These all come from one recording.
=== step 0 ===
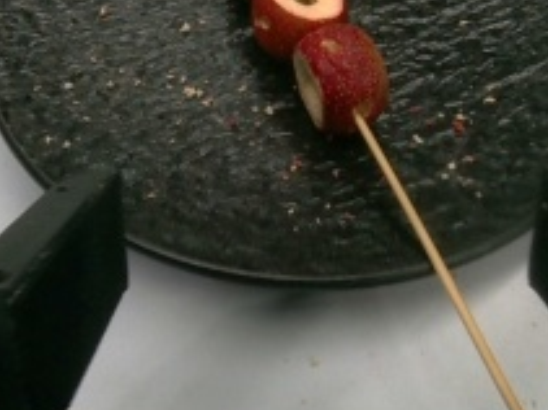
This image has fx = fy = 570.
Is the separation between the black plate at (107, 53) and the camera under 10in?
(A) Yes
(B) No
A
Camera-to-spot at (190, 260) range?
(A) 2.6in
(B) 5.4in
B
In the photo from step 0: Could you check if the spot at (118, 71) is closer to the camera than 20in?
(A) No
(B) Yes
B
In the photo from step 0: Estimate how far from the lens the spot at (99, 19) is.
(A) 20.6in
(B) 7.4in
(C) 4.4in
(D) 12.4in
B
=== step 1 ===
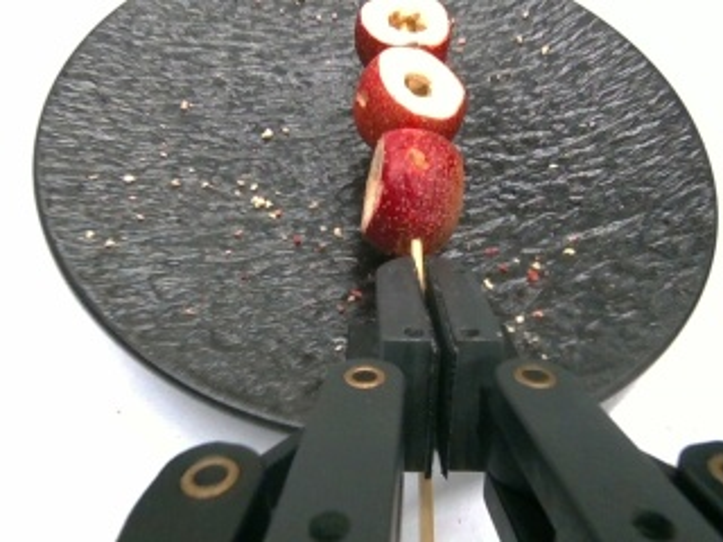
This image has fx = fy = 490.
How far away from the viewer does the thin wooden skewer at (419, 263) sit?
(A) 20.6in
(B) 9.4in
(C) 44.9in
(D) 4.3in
D
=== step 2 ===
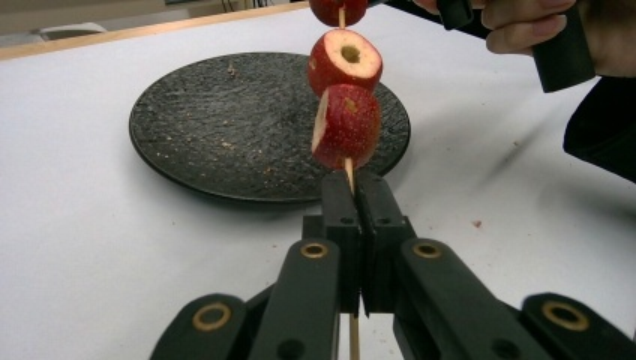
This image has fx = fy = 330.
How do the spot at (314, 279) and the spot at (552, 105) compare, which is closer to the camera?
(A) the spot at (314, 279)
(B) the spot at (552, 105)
A
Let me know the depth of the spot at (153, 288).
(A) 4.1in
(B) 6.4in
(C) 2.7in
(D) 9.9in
B
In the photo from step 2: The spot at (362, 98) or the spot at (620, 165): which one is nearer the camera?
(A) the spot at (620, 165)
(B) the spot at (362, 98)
B
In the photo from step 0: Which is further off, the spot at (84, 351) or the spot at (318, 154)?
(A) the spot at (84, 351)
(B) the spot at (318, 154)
B
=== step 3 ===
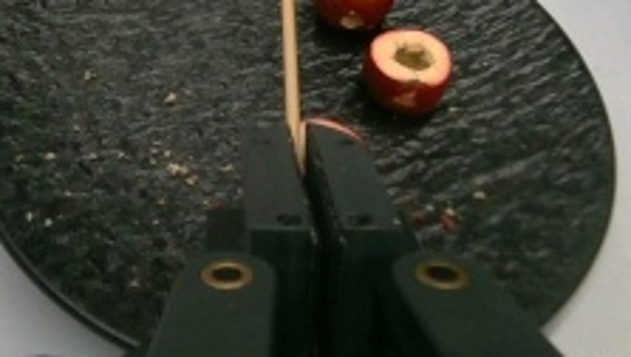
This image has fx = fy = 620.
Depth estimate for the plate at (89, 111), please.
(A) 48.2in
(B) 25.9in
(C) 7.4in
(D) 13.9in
C
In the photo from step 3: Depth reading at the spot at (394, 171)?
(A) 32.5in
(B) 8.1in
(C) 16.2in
B
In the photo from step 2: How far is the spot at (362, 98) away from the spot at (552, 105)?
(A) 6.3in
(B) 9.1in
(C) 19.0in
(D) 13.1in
D
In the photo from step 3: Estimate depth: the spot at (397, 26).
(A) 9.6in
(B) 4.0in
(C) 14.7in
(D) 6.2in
A
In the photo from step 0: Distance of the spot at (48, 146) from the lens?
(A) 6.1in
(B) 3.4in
A
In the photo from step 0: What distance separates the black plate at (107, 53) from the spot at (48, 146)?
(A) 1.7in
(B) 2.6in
A
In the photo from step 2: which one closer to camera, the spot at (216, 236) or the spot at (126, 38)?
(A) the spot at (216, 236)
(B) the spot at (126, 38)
A
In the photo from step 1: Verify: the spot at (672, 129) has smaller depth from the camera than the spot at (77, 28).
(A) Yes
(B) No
A
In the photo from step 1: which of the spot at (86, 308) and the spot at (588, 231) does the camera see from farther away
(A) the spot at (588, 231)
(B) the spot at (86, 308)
A
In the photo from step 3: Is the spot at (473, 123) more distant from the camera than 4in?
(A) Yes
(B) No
A
